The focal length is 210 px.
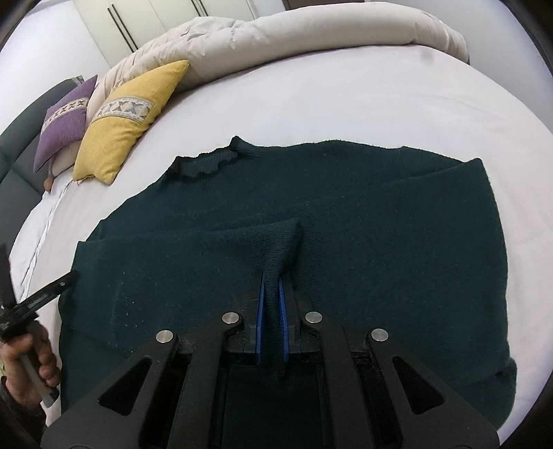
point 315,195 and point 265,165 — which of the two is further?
point 265,165

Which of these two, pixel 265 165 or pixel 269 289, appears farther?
pixel 265 165

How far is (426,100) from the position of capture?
0.580 ft

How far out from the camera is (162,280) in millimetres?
153

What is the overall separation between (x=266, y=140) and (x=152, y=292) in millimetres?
186

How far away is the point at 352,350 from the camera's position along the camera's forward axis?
6.4 centimetres

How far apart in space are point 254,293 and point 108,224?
250 millimetres

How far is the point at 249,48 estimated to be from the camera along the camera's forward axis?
37.8 cm

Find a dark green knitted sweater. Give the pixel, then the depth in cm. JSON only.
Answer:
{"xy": [345, 214], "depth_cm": 13.6}

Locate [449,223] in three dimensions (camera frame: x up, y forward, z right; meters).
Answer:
(-0.001, 0.108, 0.119)

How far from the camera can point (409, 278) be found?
0.336 feet

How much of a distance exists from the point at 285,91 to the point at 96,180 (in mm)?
492

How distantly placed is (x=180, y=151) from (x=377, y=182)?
0.263m

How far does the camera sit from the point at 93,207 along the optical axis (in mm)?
321

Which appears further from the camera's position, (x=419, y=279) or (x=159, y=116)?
(x=159, y=116)

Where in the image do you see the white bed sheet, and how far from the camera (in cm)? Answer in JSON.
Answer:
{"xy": [345, 90], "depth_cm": 23.5}

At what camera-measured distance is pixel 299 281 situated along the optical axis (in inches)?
4.79

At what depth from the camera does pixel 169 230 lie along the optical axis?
0.602 ft

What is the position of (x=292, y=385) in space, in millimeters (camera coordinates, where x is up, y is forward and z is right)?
(-91, 95, 11)

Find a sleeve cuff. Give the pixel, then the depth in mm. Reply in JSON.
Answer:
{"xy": [280, 241], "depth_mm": 129}
